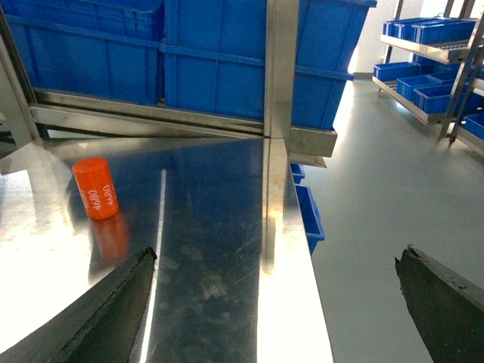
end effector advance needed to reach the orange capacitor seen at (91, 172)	29.3 cm
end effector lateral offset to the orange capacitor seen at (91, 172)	left by 22.8 cm
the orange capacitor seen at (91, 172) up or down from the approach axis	down
